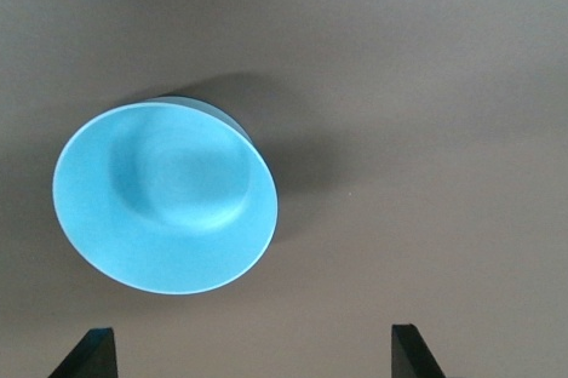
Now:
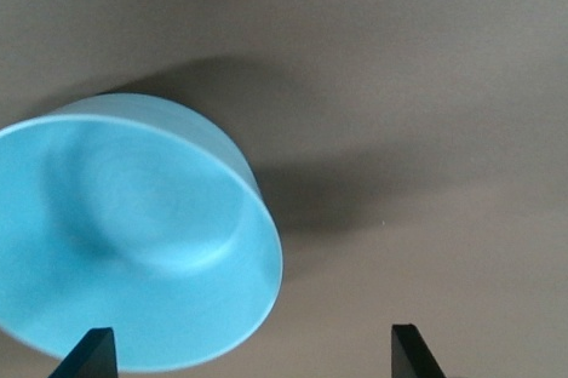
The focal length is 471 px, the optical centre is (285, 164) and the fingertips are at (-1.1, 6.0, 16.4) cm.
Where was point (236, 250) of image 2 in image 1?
[245, 210]
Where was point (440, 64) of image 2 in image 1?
[397, 70]
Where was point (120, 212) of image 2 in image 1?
[163, 185]
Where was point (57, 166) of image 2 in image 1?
[121, 149]
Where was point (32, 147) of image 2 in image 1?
[107, 132]
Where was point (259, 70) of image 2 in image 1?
[262, 79]
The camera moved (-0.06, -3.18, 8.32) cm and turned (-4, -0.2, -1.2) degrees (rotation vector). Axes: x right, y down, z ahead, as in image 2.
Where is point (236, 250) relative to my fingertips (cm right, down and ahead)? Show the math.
Match in image 1: (245, 210)
Lens distortion: small
With the camera's turn undone = (245, 210) rotated by (4, 0.2, 1.2) degrees = (246, 176)
Disparity in y = 176 - 250 = -74 px
Pixels from centre = 176 - 164 = 12 px
Depth = (focal length × move down - pixels from centre × move ahead) / disparity = (471 × (-3.18) - 12 × 8.32) / (-74) = (-1497.78 - 99.84) / (-74) = -1597.62 / (-74) = 21.6 cm
Right of the camera = (x - centre x) × depth / focal length = (236 - 285) × 21.6 / 471 = -2.2 cm
Down from the camera = (y - centre y) × depth / focal length = (250 - 164) × 21.6 / 471 = 3.9 cm
Offset = (right, down, depth) - fingertips = (-2.2, 3.9, 21.6) - (-1.1, 6.0, 16.4) = (-1.1, -2.1, 5.2) cm
If I closed now, would that point be between the fingertips? no
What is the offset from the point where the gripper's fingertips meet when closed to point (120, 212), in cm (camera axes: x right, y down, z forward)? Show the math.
Match in image 1: (163, 185)
Lens distortion: small
With the camera's turn undone = (163, 185) rotated by (4, 0.2, 1.2) degrees = (165, 150)
Disparity in y = 150 - 212 = -62 px
Pixels from centre = 150 - 164 = -14 px
Depth = (focal length × move down - pixels from centre × move ahead) / disparity = (471 × (-3.18) - (-14) × 8.32) / (-62) = (-1497.78 - (-116.48)) / (-62) = -1381.3 / (-62) = 22.3 cm
Right of the camera = (x - centre x) × depth / focal length = (120 - 285) × 22.3 / 471 = -7.8 cm
Down from the camera = (y - centre y) × depth / focal length = (212 - 164) × 22.3 / 471 = 2.3 cm
Offset = (right, down, depth) - fingertips = (-7.8, 2.3, 22.3) - (-1.1, 6.0, 16.4) = (-6.7, -3.7, 5.9) cm
If I closed now, would that point be between the fingertips? no
